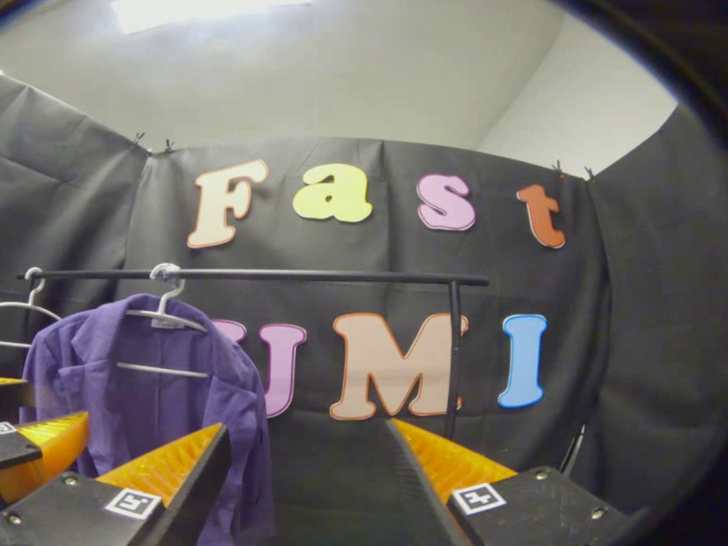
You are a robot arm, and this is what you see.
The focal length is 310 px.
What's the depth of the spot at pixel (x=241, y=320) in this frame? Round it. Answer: About 74 cm
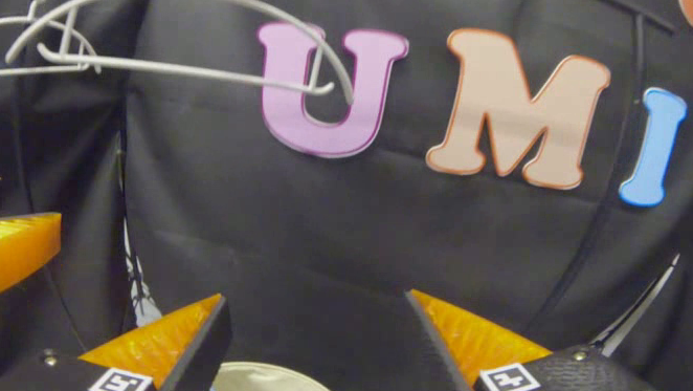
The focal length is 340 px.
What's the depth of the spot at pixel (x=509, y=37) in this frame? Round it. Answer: About 52 cm
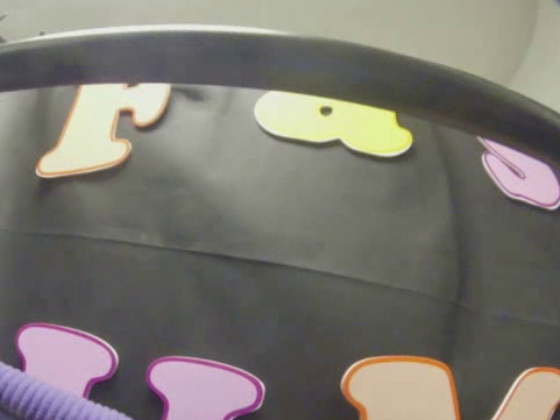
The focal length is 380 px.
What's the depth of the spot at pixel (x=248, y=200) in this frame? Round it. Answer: About 47 cm
